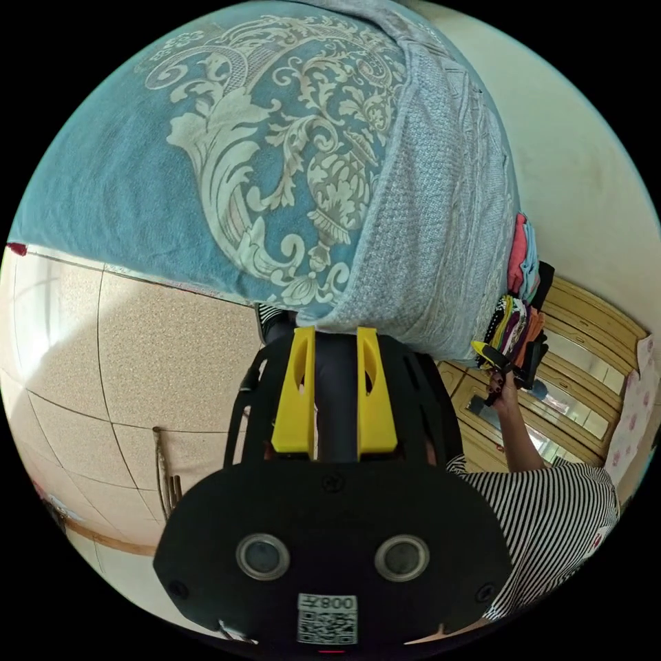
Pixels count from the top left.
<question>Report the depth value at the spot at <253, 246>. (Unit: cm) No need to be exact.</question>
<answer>17 cm</answer>
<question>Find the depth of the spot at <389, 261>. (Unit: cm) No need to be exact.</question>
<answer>25 cm</answer>
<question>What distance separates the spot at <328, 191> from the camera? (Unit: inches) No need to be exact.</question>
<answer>7 in</answer>
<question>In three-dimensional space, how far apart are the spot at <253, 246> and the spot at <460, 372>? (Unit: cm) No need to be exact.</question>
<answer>279 cm</answer>
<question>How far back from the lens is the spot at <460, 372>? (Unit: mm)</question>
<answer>2227 mm</answer>
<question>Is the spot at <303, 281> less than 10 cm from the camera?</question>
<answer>no</answer>
